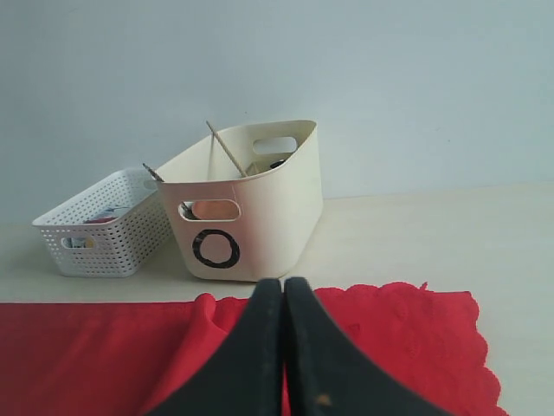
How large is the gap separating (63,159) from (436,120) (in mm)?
654

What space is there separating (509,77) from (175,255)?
523 millimetres

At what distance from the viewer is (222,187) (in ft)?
1.503

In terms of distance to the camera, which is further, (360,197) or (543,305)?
(360,197)

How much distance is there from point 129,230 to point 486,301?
440 millimetres

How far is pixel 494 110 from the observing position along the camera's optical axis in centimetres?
59.6

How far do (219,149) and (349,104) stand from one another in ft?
0.694

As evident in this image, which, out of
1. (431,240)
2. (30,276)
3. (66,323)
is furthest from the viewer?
(30,276)

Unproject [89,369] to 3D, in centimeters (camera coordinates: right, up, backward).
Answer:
(-17.8, -17.0, -41.1)

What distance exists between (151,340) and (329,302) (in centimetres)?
18.4

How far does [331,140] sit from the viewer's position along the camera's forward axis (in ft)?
2.186

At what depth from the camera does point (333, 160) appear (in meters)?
0.680

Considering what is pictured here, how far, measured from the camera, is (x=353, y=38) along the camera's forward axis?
595 mm

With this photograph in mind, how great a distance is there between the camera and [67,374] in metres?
0.411

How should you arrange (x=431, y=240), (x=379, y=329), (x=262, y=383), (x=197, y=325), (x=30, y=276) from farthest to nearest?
(x=30, y=276), (x=431, y=240), (x=197, y=325), (x=379, y=329), (x=262, y=383)

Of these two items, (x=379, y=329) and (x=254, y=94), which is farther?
(x=254, y=94)

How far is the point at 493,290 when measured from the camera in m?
0.432

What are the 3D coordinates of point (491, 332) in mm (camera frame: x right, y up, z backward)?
(192, -125, -384)

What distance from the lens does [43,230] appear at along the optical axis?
593 mm

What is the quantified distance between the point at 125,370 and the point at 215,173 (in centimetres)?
32.5

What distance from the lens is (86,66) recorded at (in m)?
0.707

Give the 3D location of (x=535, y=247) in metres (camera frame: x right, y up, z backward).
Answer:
(0.294, -0.063, -0.488)

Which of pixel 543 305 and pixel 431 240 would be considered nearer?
pixel 543 305
